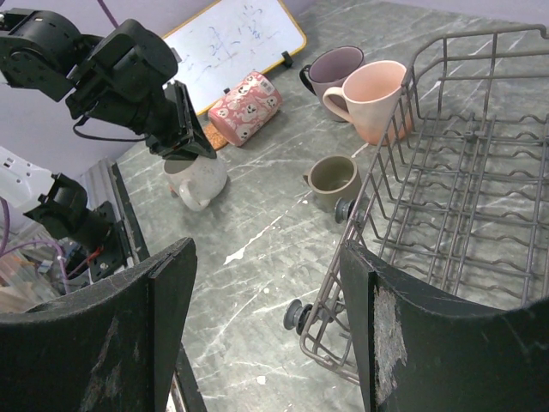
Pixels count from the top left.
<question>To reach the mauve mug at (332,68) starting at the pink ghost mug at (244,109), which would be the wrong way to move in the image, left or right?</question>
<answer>left</answer>
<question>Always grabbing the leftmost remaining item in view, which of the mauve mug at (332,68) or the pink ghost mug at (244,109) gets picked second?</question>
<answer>the mauve mug</answer>
